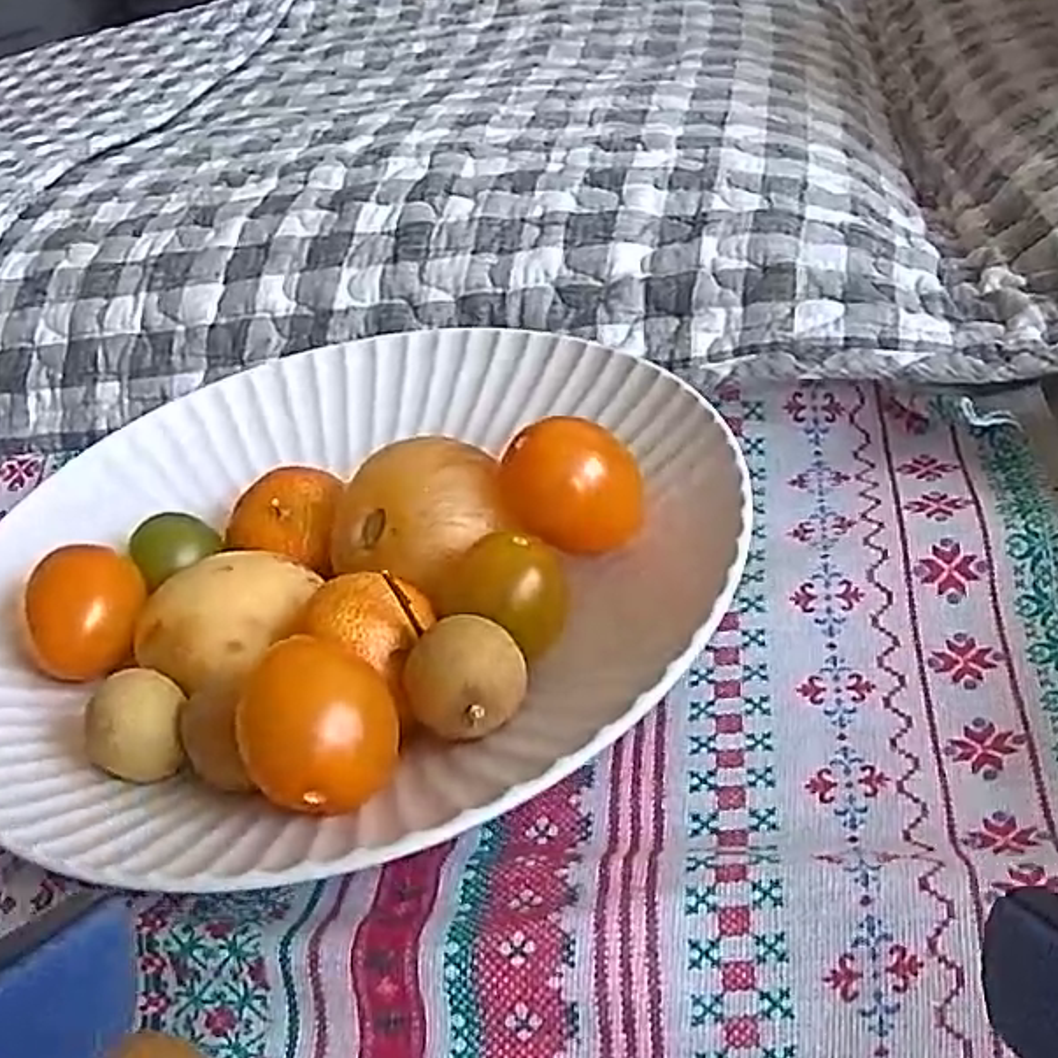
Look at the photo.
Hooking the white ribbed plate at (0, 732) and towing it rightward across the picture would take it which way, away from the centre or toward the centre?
Toward the centre.
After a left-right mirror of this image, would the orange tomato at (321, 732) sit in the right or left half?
Right.
